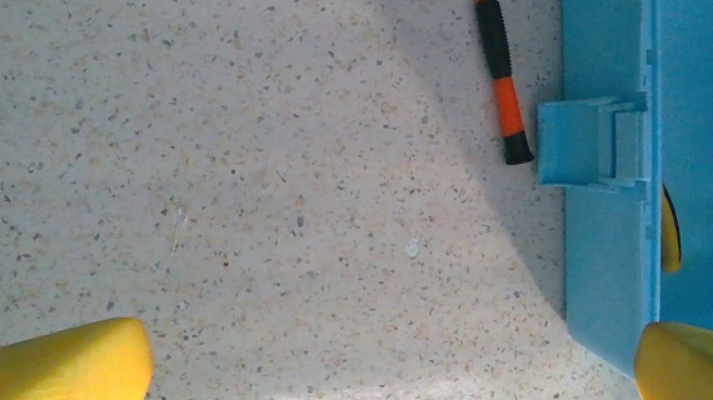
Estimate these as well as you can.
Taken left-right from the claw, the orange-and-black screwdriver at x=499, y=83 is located 2.3 inches to the right.
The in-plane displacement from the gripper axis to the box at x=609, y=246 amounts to 4.4 inches to the right and 3.0 inches down.
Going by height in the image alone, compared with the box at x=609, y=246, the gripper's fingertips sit lower.
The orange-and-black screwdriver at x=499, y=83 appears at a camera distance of 10.5 inches.
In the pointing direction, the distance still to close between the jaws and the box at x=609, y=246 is 5.4 inches.
